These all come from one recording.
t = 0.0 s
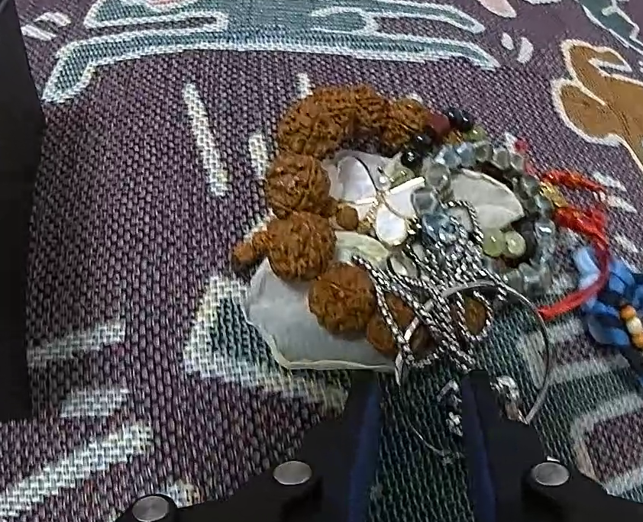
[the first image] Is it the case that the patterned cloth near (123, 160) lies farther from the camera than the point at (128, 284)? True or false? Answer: true
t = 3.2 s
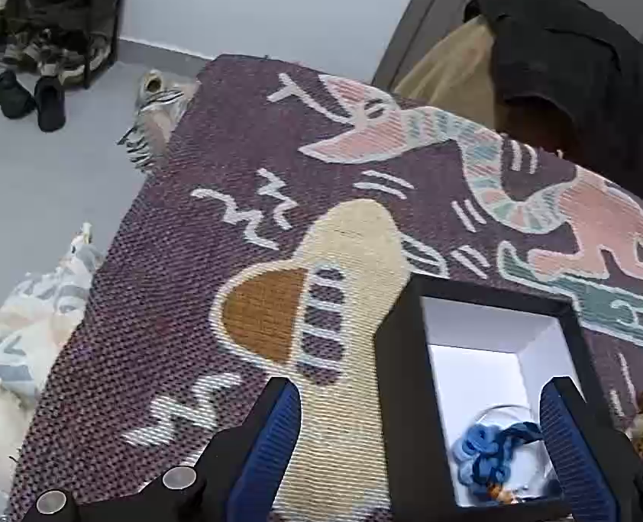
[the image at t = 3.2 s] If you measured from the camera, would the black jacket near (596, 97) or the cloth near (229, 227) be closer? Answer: Looks like the cloth.
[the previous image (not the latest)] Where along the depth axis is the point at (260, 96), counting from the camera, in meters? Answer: Approximately 0.181 m.
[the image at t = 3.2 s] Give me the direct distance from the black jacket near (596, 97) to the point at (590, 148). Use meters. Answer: Roughly 0.083 m.
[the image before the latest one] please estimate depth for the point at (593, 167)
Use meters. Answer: The camera is 0.195 m from the point at (593, 167).
